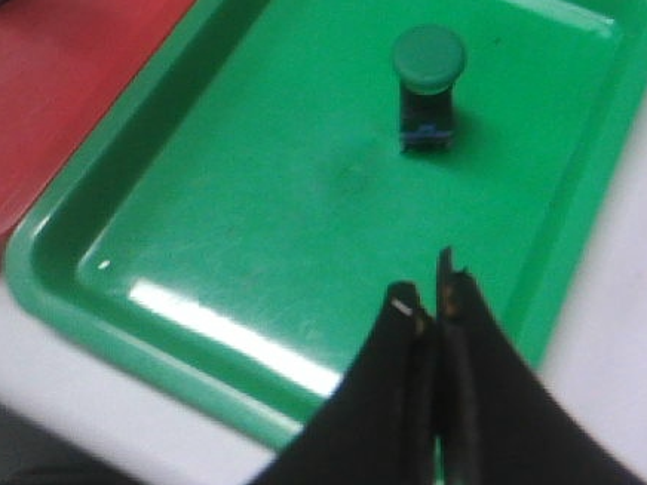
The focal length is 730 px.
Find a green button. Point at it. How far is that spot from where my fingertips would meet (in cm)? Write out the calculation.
Where the fingertips would meet: pixel (438, 337), depth ≈ 11.7 cm
Green button: pixel (429, 57), depth ≈ 36.3 cm
Ahead = object depth - fingertip depth = 36.3 - 11.7 = 24.6 cm
Right of the fingertips ≈ 0.2 cm
Down from the fingertips ≈ -7.2 cm
Straight-line distance = sqrt(ahead^2 + right^2 + down^2) = sqrt(24.6^2 + 0.2^2 + (-7.2)^2) = 25.6 cm
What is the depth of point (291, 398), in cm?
35.2
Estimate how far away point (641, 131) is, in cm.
43.4
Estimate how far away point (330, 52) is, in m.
0.453
